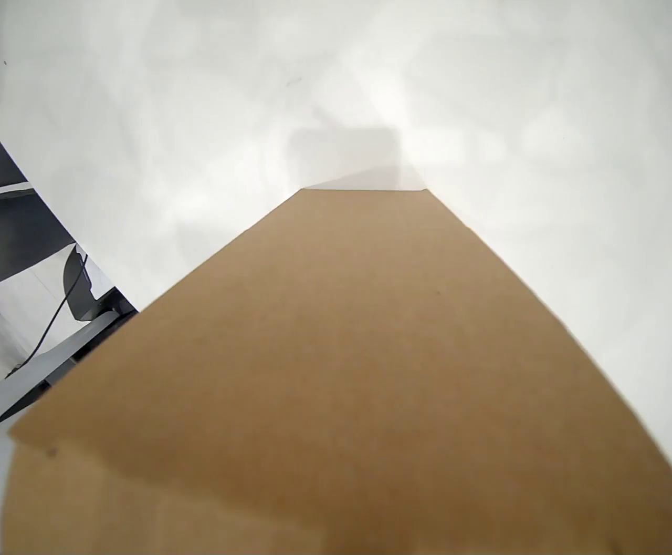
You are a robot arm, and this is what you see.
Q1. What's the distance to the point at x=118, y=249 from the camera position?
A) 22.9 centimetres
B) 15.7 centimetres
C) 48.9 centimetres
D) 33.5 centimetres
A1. A

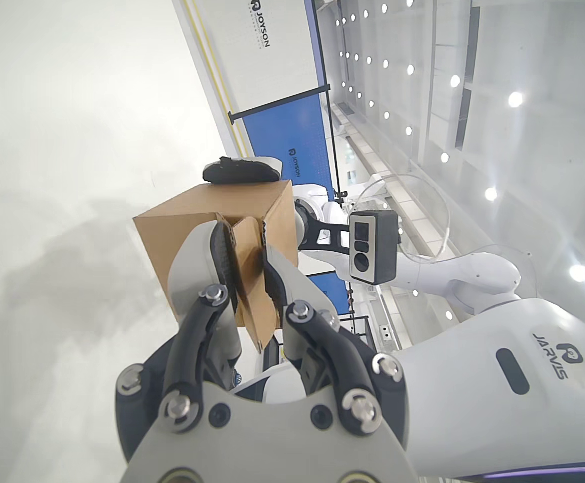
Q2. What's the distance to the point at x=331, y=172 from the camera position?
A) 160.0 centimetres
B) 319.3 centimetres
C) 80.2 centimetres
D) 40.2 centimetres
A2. B

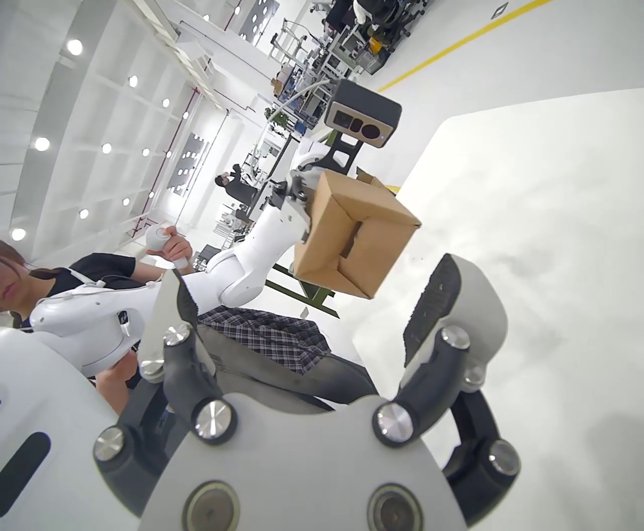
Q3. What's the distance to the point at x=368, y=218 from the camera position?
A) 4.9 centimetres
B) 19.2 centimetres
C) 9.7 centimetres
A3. B

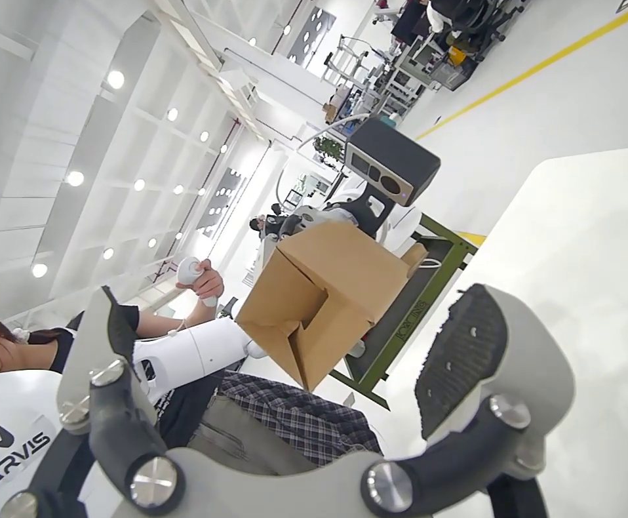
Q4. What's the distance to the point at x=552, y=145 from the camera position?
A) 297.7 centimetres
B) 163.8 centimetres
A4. B

